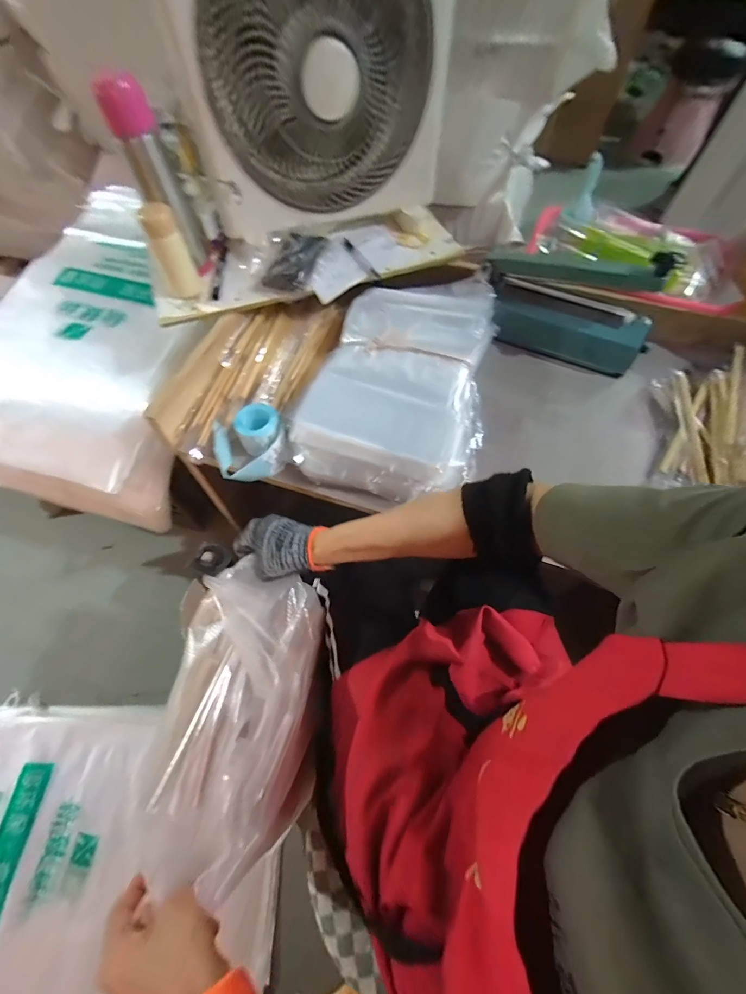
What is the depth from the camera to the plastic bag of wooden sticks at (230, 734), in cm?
39.9
